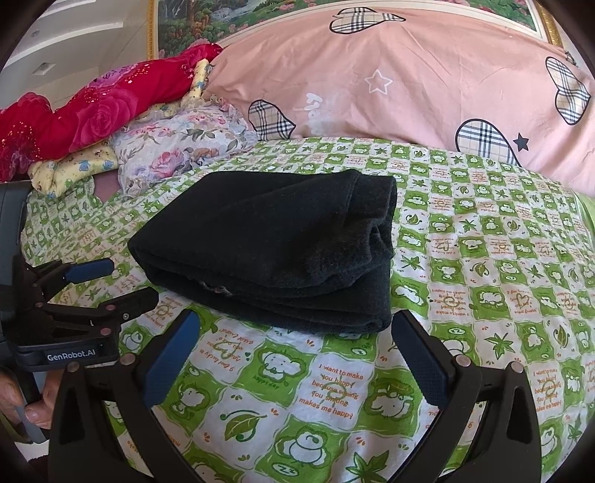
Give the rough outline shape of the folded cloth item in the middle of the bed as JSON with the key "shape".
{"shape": "rectangular"}
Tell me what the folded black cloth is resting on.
The folded black cloth is resting on a green and white patterned sheet on the bed.
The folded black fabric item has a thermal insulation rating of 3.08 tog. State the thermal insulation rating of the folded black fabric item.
The folded black fabric item has a thermal insulation rating of 3.08 tog.
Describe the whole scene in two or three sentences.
A folded black cloth item lies on a bed covered with a green and white patterned sheet. Behind it are a pink cover with plaid shapes and stars, and a pile of red and floral bedding on the left. Dark gripper jaws reach in from the bottom, and part of a hand shows at the lower left.
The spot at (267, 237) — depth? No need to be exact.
170 millimetres
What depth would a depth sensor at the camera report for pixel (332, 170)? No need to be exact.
393 millimetres
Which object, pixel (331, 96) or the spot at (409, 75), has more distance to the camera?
pixel (331, 96)
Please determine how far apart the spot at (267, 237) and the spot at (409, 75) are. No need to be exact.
470 millimetres
